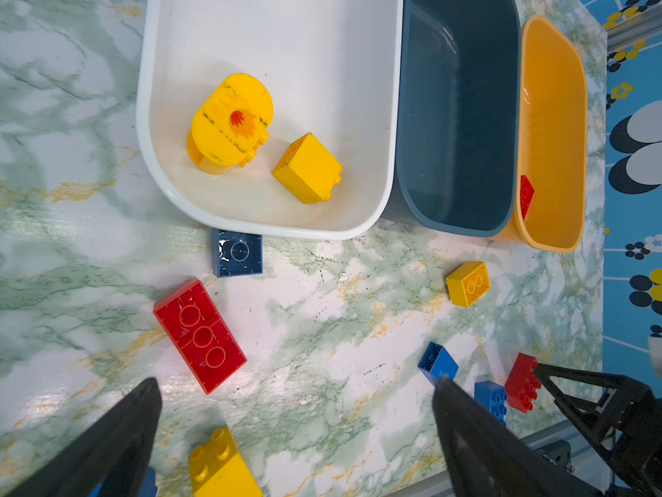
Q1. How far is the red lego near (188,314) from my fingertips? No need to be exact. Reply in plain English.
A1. About 11 cm.

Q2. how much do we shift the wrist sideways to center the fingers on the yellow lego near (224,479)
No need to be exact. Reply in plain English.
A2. Roughly 4 cm left.

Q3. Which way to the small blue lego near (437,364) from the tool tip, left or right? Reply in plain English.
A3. Hmm, right.

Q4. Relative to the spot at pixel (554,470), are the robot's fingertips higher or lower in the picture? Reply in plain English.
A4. In the picture, the robot's fingertips appear higher than the spot at pixel (554,470).

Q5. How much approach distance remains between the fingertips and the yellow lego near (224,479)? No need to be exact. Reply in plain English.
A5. Looks like 3 cm.

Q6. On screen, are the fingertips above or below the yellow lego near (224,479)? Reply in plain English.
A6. The fingertips appear above the yellow lego near (224,479) in the 2D image.

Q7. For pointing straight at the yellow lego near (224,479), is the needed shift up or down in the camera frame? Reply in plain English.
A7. Shift down.

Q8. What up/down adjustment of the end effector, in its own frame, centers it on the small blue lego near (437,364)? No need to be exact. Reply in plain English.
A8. It's 16 cm down in the gripper's frame.

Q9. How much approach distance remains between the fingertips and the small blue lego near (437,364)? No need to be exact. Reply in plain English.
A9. Roughly 14 cm.

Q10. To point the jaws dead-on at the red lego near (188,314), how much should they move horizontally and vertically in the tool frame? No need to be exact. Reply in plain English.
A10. The gripper should go 7 cm left and 4 cm down.

